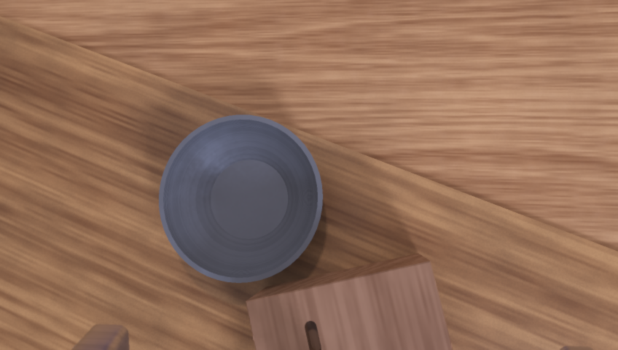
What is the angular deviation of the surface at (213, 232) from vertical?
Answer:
48°
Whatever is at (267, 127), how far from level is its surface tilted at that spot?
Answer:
59°
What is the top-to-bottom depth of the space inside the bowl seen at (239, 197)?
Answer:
2.0 cm
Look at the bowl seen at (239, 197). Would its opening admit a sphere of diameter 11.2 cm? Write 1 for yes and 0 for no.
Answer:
0
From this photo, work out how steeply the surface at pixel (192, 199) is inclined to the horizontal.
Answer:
44°
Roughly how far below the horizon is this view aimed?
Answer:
82°
